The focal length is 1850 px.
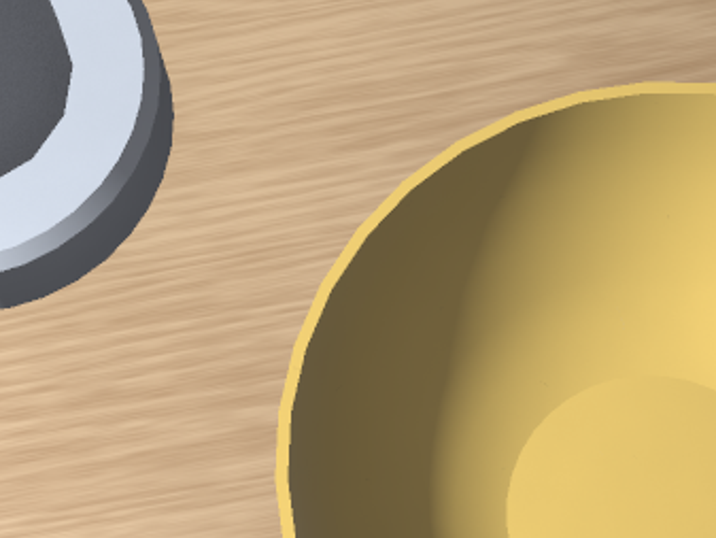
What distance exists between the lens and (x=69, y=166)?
502 mm

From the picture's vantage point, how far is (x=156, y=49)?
51.7 centimetres

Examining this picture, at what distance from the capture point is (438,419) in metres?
0.49

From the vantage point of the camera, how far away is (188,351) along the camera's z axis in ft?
1.71

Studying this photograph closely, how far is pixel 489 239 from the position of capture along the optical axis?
1.602 ft

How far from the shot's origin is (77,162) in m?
0.50

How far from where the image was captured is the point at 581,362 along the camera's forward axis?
50.6cm

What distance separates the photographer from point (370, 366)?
47.6 cm

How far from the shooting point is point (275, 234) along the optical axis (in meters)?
0.53
